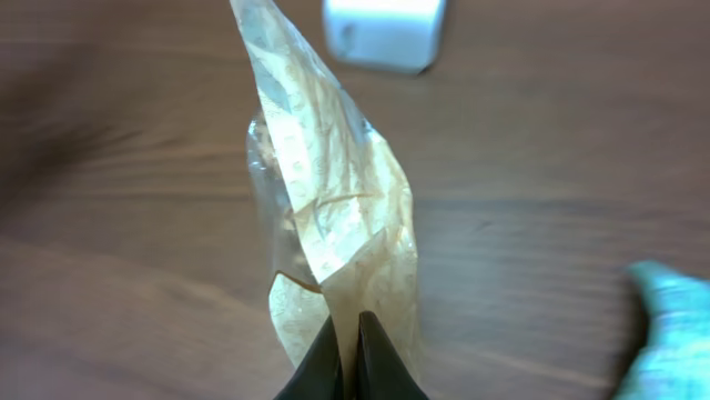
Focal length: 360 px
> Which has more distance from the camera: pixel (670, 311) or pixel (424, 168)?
pixel (424, 168)
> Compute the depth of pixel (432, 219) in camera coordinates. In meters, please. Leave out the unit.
0.271
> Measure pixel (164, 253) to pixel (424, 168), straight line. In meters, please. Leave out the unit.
0.223
